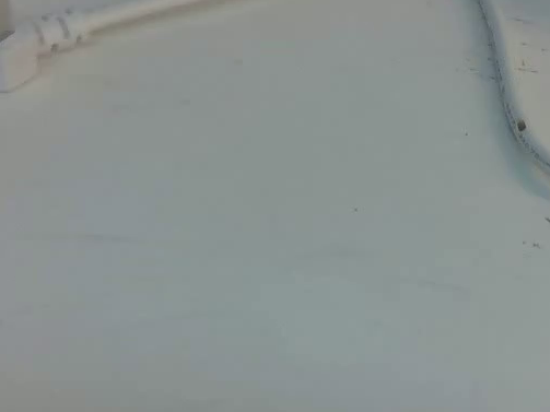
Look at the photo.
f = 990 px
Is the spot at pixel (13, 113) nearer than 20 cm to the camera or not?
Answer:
no
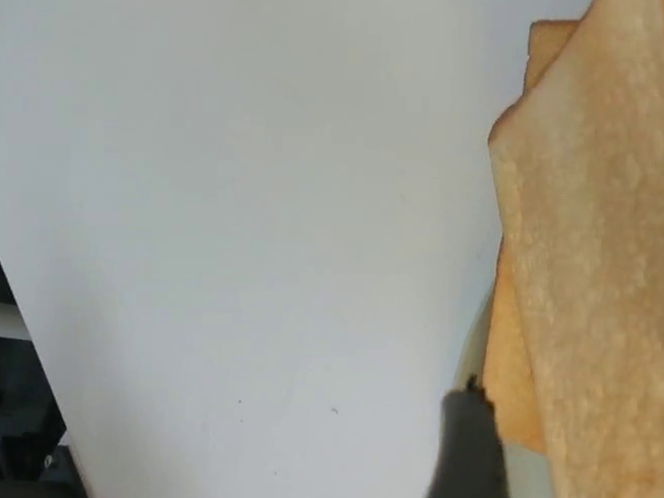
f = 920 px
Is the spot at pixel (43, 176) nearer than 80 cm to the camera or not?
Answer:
yes
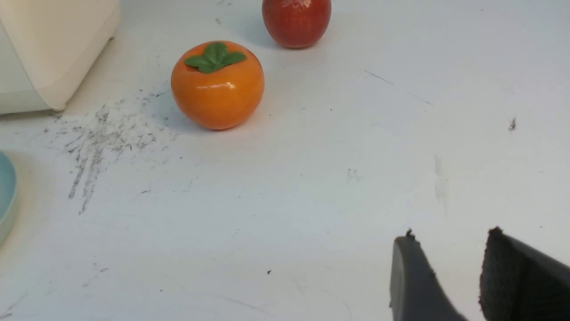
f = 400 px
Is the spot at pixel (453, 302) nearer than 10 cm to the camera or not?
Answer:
no
